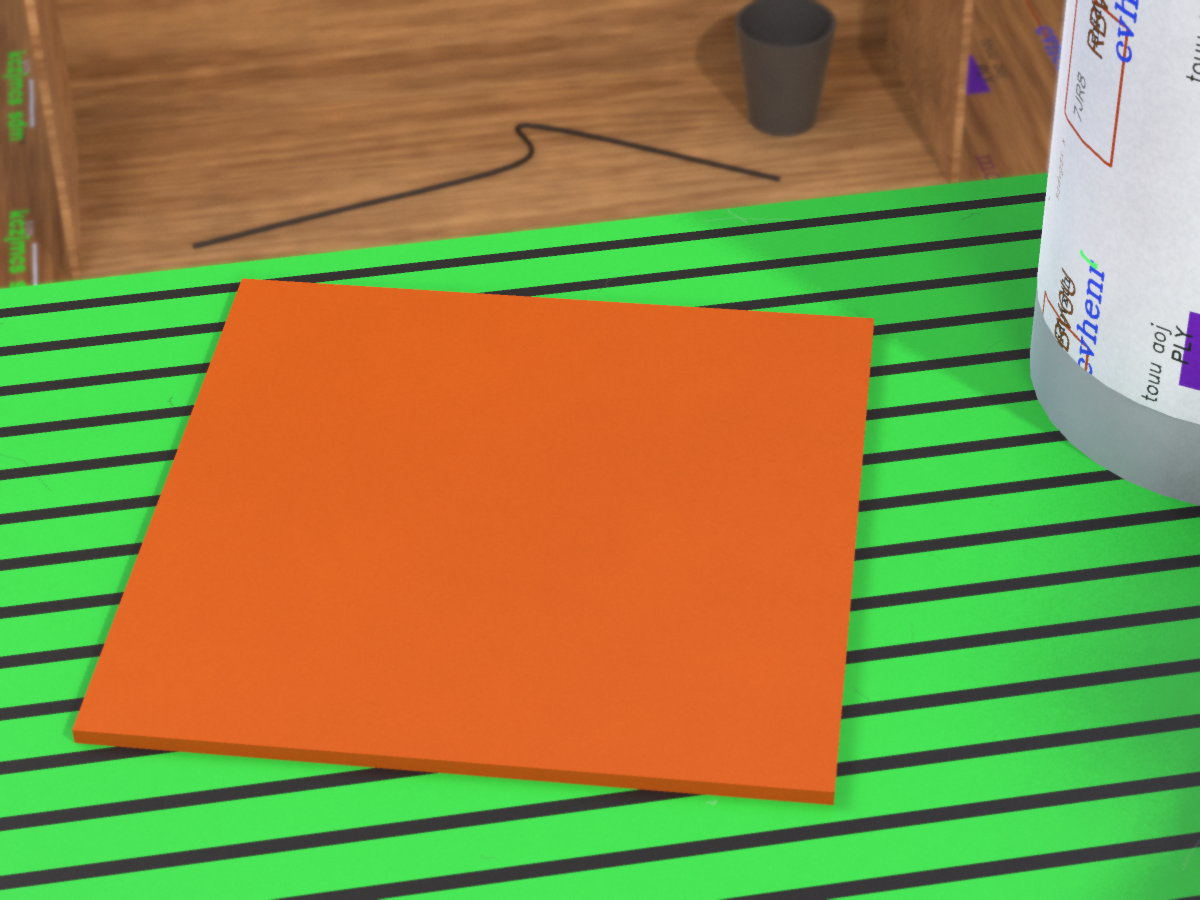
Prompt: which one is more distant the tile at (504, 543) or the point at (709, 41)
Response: the point at (709, 41)

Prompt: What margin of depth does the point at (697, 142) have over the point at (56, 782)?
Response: approximately 162.4 cm

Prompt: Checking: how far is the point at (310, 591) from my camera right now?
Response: approximately 39.4 cm

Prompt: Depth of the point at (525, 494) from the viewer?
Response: approximately 40.9 cm

